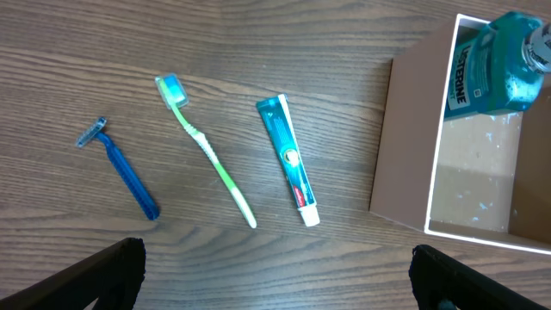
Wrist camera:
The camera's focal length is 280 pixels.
Consider two claims. First: the toothpaste is farther from the lens than the teal bottle at x=502, y=60. Second: the teal bottle at x=502, y=60 is farther from the lens than the toothpaste. Which one is correct, the second claim or the first claim?
The first claim

Would the teal bottle at x=502, y=60 need a longer hook than the toothpaste to pull it in to the camera?
No

Suppose a calibration error shifted a marker from the toothpaste to the teal bottle at x=502, y=60. In which direction is the shift, left or right?
Right

Which way in the image would the toothpaste need to slide to cover the teal bottle at x=502, y=60, left or right?
Right

Reading the photo as a north-up map, which of the toothpaste or the teal bottle at x=502, y=60 would you reach first when walking in from its northern edge?
The teal bottle

